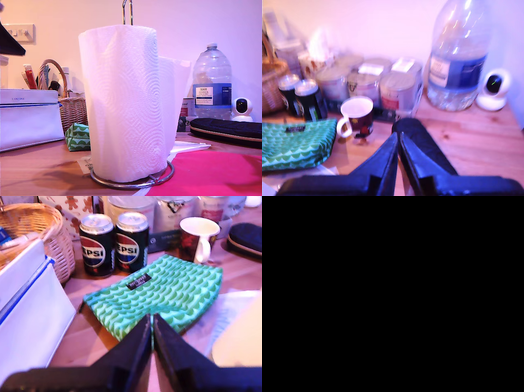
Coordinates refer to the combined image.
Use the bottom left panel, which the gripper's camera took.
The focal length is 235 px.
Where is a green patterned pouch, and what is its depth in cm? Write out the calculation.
Location: (156, 293)
Opposite edges: (105, 327), (222, 268)
Span in the image = sqrt((222 - 105)^2 + (327 - 268)^2) = 131 px
True span ≈ 22.4 cm
Distance from the camera = focal length * true span / span in the image = 235 * 22.4 / 131 = 40.2 cm
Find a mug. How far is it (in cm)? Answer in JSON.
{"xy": [198, 238], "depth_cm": 47.9}
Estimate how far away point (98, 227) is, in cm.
41.6
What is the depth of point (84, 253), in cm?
44.2
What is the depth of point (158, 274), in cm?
46.5
